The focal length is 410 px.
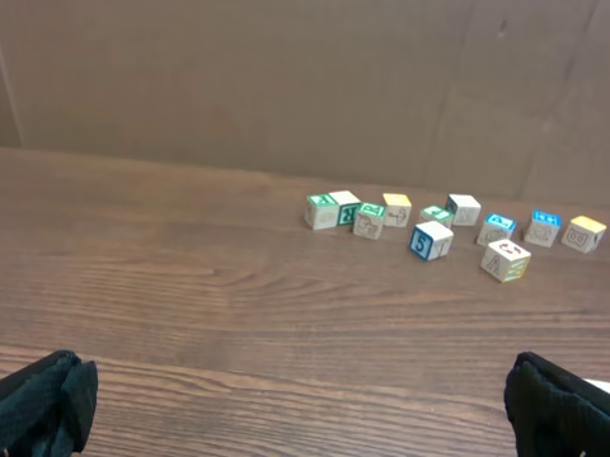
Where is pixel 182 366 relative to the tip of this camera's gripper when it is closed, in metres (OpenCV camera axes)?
(-0.084, 0.066, 0.201)

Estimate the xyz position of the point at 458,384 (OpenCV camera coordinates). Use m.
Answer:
(0.114, 0.116, 0.311)

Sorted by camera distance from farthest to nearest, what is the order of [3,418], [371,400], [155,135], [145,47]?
1. [155,135]
2. [145,47]
3. [371,400]
4. [3,418]

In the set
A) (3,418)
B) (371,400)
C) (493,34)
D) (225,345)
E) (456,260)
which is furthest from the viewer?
(493,34)

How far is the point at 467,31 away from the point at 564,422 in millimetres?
558

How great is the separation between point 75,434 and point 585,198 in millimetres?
716

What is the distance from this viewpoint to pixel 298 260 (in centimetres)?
42.9

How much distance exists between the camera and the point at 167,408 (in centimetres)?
26.5

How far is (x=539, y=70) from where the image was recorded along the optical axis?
0.54m

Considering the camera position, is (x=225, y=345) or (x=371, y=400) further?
(x=225, y=345)

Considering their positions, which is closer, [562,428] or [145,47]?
[562,428]

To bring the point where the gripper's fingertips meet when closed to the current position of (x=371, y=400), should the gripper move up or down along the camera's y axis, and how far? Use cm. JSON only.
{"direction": "down", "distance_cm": 8.6}

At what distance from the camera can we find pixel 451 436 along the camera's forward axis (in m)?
0.27

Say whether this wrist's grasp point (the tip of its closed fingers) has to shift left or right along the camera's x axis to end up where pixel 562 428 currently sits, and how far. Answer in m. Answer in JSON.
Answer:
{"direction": "right", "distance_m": 0.049}

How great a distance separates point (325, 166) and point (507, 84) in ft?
0.87

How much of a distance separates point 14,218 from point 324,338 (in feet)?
1.20

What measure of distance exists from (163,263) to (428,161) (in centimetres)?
40.6

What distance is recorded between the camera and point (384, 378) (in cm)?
30.8

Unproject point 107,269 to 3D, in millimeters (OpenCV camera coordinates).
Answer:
(-188, 39, 382)

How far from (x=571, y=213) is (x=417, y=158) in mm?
233

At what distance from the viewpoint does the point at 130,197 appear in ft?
1.68

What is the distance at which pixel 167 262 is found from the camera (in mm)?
402

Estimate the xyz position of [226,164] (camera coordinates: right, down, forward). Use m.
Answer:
(-0.123, -0.100, 0.643)

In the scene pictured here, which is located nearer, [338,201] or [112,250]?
[112,250]

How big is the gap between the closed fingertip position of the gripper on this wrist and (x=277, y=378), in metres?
0.21

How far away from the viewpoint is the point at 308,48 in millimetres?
551

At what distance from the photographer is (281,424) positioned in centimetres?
26.6
